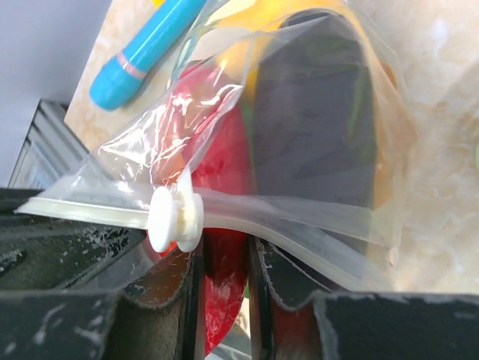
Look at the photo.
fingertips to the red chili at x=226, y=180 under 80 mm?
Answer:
yes
